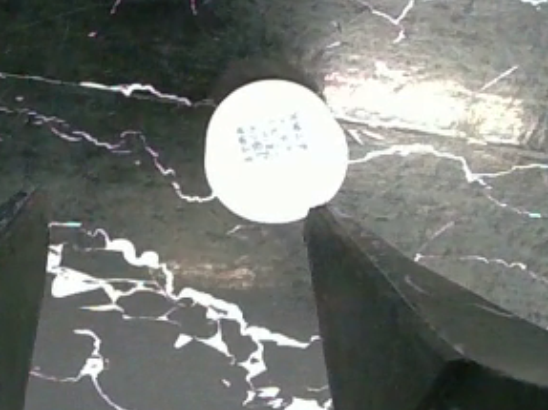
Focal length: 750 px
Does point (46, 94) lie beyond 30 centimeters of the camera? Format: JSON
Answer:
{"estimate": false}
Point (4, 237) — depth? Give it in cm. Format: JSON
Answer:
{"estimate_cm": 11.5}
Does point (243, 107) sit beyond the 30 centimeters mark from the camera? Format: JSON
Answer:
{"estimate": false}
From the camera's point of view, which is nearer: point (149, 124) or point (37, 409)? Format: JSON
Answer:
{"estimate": "point (149, 124)"}
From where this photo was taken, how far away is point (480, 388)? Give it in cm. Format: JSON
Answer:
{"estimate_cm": 7.0}
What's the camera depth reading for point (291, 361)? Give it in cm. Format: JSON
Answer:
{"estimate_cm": 20.6}
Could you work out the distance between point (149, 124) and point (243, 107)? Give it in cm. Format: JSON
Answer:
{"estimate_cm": 2.2}
